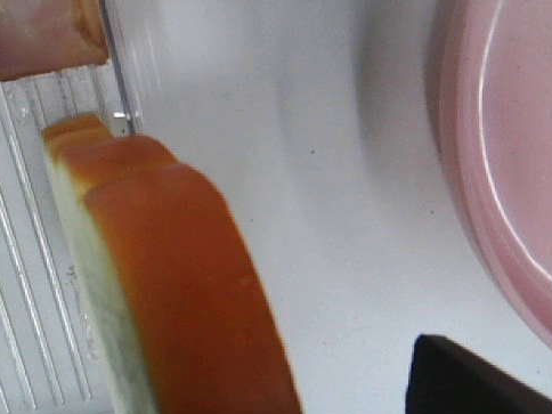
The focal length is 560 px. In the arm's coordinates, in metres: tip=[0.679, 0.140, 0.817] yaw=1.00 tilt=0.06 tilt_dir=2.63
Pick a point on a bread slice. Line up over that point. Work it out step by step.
Bread slice: at (207, 406)
Going straight down, the gripper lands at: (195, 378)
Gap right in the picture: about 0.000 m
Gap up in the picture: about 0.025 m, after correcting for the viewing angle (in raw pixels, the point is below the landing spot)
Picture right, in the arm's axes = (cos(yaw), sin(yaw)) = (cos(1.00), sin(1.00)) = (0.540, 0.841)
Picture up, in the arm's axes = (-sin(yaw), cos(yaw)) = (-0.841, 0.540)
Move = gap right * picture right + gap up * picture up = 0.000 * (0.540, 0.841) + 0.025 * (-0.841, 0.540) = (-0.021, 0.014) m
Goal = tip + move = (0.679, 0.140) + (-0.021, 0.014) = (0.658, 0.154) m
Distance to move = sqrt((-0.021)^2 + 0.014^2) = 0.025 m
Already lined up (within 0.02 m)? 0.025 >= 0.02, so no
